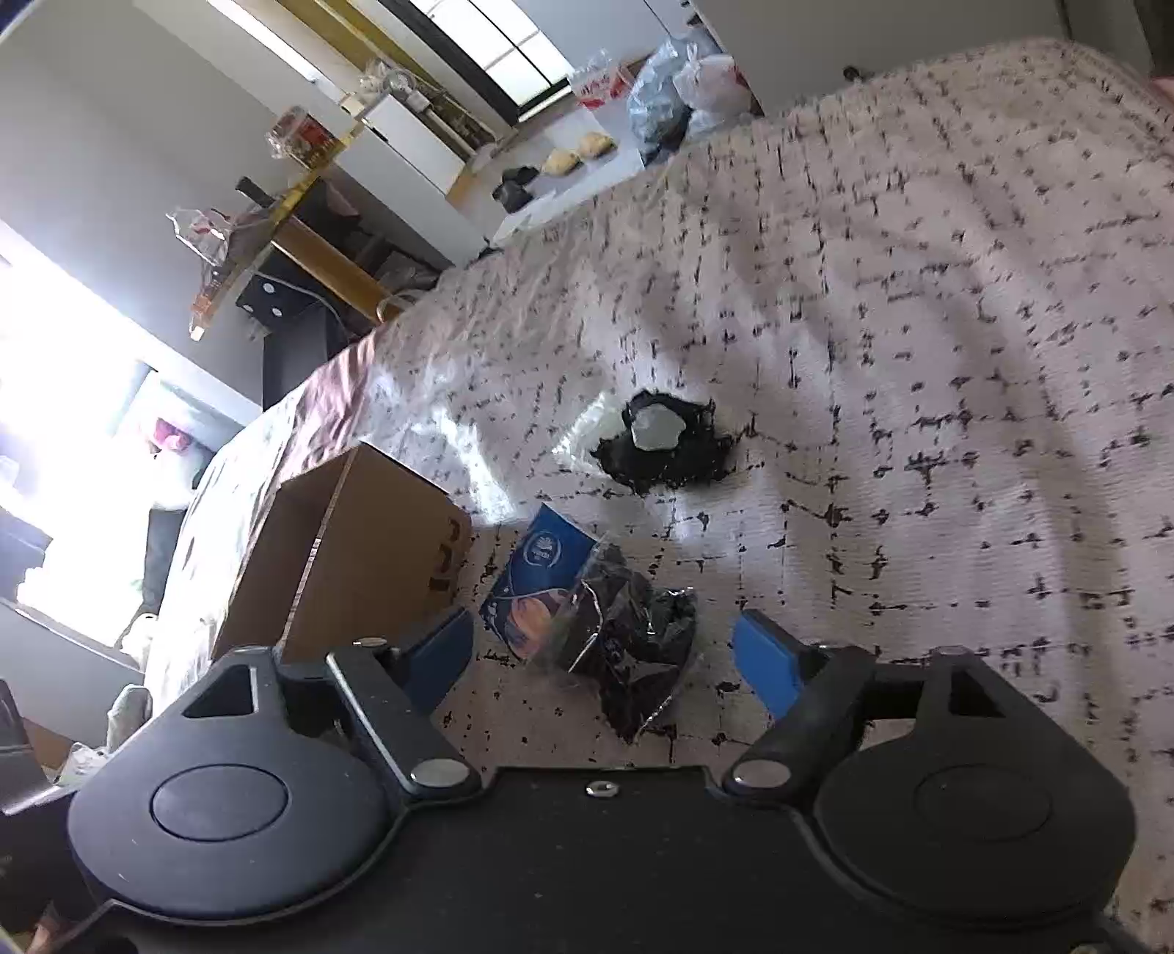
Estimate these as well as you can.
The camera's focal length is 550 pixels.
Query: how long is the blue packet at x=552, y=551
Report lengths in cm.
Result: Approximately 6.9 centimetres
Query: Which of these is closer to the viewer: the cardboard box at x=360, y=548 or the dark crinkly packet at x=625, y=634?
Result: The dark crinkly packet
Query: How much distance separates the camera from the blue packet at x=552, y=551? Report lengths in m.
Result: Approximately 0.265 metres
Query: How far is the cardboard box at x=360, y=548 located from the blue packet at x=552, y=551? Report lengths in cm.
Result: Approximately 11.4 centimetres
